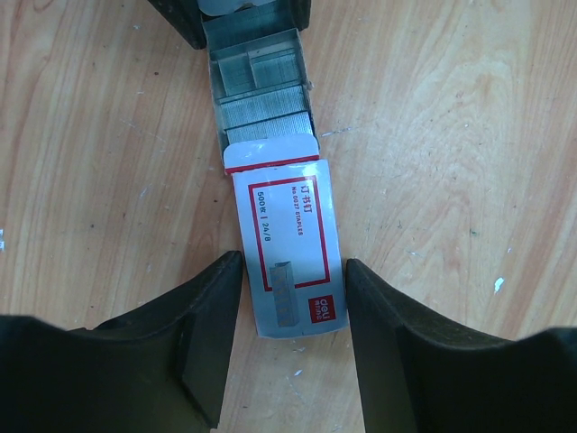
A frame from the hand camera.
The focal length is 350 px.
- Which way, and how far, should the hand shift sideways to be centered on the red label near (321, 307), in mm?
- Right: 12 mm.
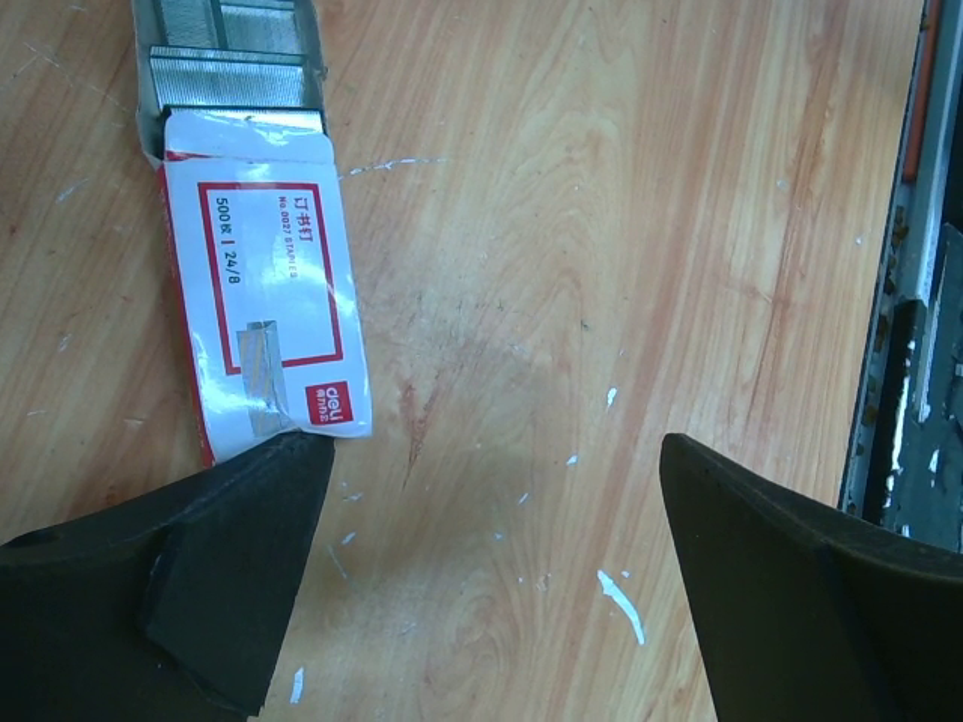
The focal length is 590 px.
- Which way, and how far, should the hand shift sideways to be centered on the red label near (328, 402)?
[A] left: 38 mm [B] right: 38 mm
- A
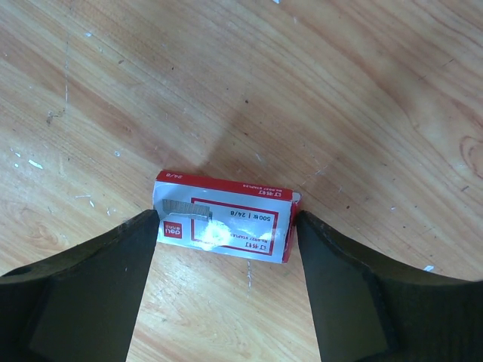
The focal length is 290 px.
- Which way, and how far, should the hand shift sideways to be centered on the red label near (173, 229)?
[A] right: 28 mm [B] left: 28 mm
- B
